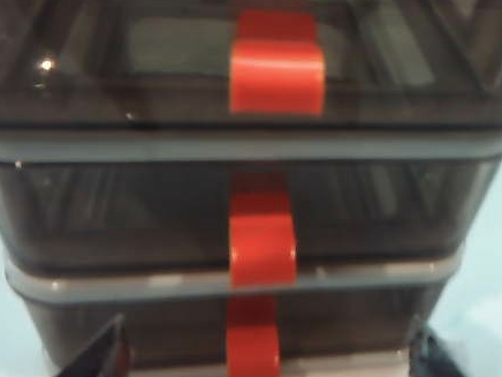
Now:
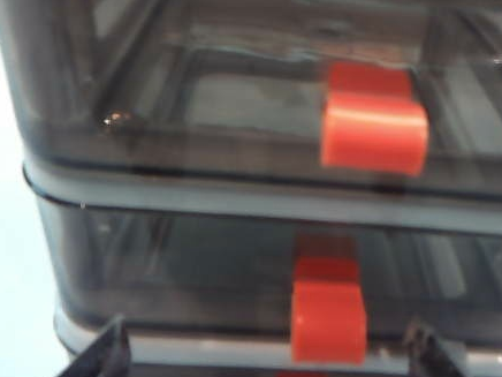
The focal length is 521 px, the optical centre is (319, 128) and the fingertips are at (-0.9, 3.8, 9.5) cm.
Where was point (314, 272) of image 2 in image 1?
[247, 207]
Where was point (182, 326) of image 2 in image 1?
[129, 266]
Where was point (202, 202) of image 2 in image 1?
[130, 152]
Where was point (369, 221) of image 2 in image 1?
[290, 158]
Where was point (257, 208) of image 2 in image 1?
[184, 154]
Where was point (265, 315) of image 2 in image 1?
[208, 248]
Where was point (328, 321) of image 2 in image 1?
[261, 250]
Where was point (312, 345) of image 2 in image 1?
[247, 273]
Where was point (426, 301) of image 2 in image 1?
[362, 222]
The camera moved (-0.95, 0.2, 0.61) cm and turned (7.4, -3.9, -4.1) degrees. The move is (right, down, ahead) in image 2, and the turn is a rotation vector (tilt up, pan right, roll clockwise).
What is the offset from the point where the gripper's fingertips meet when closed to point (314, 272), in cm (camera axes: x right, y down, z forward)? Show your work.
Match in image 1: (247, 207)
Lens distortion: small
Corrected for the turn = (247, 207) rotated by (-7.4, 3.9, 4.1) degrees = (273, 272)
Shift in x = 273 − 314 = -41 px
Pixels from centre = 273 − 319 = -46 px
Depth = (focal length × move right − pixels from centre × move ahead) ÷ shift = (521 × (-0.95) − (-46) × 0.61) ÷ (-41) = (-494.95 − (-28.06)) ÷ (-41) = -466.89 ÷ (-41) = 11.4 cm
Right of the camera = (x − centre x) × depth ÷ focal length = (314 − 319) × 11.4 ÷ 521 = -0.1 cm
Down from the camera = (y − centre y) × depth ÷ focal length = (272 − 128) × 11.4 ÷ 521 = 3.2 cm
Offset = (right, down, depth) − fingertips = (-0.1, 3.2, 11.4) − (-0.9, 3.8, 9.5) = (0.8, -0.6, 1.9) cm
Between the fingers? no
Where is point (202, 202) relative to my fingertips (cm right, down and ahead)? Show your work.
Match in image 1: (130, 152)
Lens distortion: small
Corrected for the turn = (130, 152) rotated by (-7.4, 3.9, 4.1) degrees = (164, 207)
Shift in x = 164 − 202 = -38 px
Pixels from centre = 164 − 319 = -155 px
Depth = (focal length × move right − pixels from centre × move ahead) ÷ shift = (521 × (-0.95) − (-155) × 0.61) ÷ (-38) = (-494.95 − (-94.55)) ÷ (-38) = -400.4 ÷ (-38) = 10.5 cm
Right of the camera = (x − centre x) × depth ÷ focal length = (202 − 319) × 10.5 ÷ 521 = -2.4 cm
Down from the camera = (y − centre y) × depth ÷ focal length = (202 − 128) × 10.5 ÷ 521 = 1.5 cm
Offset = (right, down, depth) − fingertips = (-2.4, 1.5, 10.5) − (-0.9, 3.8, 9.5) = (-1.5, -2.3, 1.0) cm
Between the fingers? no
